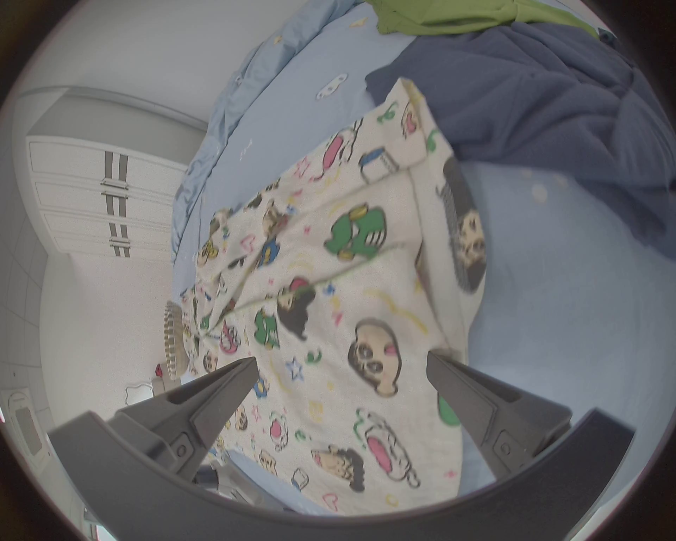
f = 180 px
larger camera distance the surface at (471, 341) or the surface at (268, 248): The surface at (268, 248)
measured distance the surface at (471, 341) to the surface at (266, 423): 10.1 inches
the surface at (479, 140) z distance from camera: 2.7 inches
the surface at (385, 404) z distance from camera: 4.1 inches
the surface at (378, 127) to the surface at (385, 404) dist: 7.5 inches
